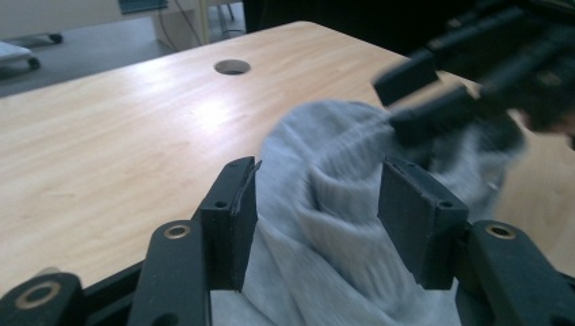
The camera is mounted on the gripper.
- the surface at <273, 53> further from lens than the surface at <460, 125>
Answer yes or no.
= yes
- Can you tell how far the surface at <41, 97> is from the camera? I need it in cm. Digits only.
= 31.6
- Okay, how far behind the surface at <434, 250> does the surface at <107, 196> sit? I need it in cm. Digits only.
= 15.7
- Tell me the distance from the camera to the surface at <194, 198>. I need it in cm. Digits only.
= 23.0
